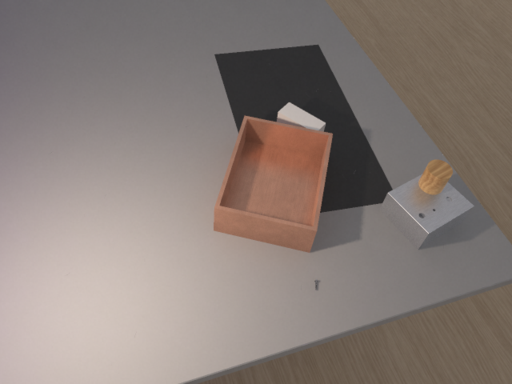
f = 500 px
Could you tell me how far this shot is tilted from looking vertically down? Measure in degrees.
38 degrees
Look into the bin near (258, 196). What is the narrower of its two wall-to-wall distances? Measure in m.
0.19 m
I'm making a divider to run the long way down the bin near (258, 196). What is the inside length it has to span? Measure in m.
0.25 m
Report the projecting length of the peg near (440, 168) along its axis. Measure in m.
0.05 m
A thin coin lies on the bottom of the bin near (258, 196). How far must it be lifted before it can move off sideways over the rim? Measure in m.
0.07 m
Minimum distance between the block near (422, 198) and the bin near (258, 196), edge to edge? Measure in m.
0.13 m
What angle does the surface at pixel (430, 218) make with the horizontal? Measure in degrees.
0 degrees
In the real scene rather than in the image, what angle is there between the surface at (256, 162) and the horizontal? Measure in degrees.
0 degrees
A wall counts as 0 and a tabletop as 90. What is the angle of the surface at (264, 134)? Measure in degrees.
0 degrees
